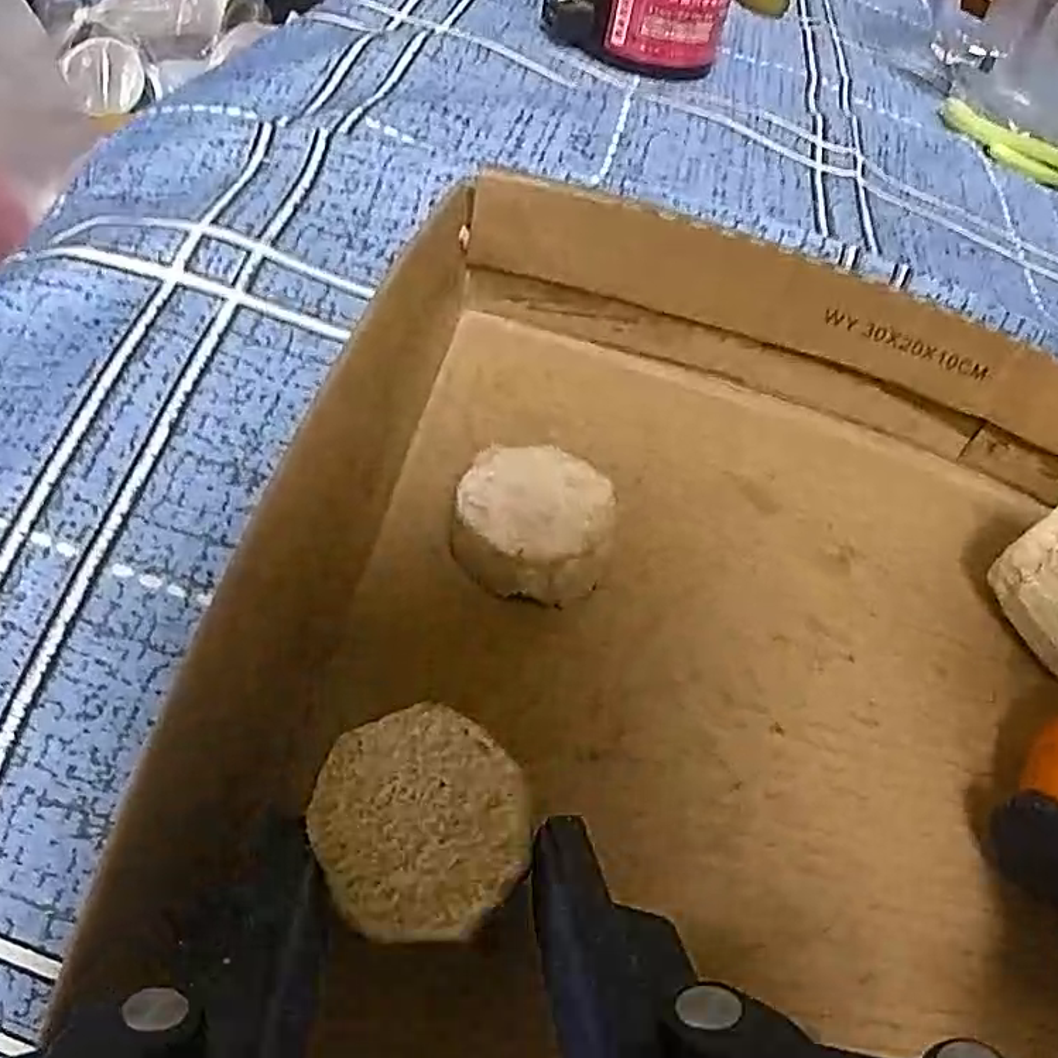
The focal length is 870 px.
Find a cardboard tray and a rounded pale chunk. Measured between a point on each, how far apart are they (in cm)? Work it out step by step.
Cardboard tray: at (793, 699), depth ≈ 14.9 cm
Rounded pale chunk: at (417, 801), depth ≈ 10.9 cm
Offset across the image ≈ 6.8 cm
Depth offset = 14.9 - 10.9 = 4.0 cm
Total distance = √(offset across the image² + depth offset²) = √(6.8² + 4.0²) = 7.9 cm
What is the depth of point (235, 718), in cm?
11.8
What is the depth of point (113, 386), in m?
0.165
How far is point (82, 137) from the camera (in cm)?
55.0
